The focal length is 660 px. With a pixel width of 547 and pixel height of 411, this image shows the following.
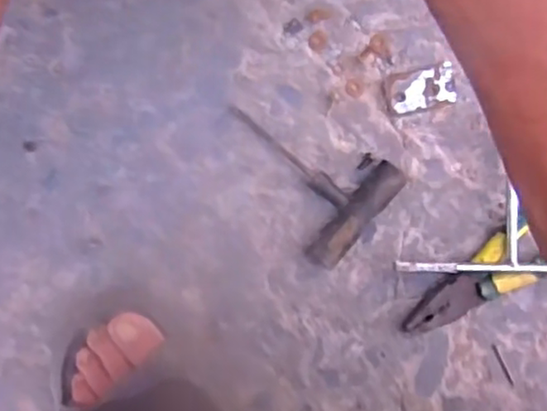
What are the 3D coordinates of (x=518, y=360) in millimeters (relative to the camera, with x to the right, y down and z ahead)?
(205, 130, 554)

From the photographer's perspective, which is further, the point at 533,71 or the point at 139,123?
the point at 139,123

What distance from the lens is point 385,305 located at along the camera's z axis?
0.540m

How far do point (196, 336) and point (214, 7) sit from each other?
0.262m

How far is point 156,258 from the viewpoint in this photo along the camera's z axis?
0.530 metres

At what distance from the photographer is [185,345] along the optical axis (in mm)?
536

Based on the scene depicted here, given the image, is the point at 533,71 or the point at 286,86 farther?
the point at 286,86

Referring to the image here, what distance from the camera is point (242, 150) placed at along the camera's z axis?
1.726 ft

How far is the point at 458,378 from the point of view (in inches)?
21.71

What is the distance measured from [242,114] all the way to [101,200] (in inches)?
5.15

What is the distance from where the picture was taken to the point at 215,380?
0.538 meters

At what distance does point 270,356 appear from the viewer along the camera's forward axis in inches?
21.07

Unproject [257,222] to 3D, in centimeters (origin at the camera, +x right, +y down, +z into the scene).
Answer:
(-1.3, 1.4, 52.8)

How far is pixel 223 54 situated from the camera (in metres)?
0.512

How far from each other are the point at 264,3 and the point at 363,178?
6.21 inches

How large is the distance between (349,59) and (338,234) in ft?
0.457

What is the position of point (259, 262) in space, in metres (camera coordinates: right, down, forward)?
(-0.011, 0.046, 0.528)

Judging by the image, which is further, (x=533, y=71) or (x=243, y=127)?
(x=243, y=127)

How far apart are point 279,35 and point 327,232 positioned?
0.160 metres

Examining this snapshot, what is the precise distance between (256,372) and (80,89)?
10.46 inches

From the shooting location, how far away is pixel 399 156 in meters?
0.530
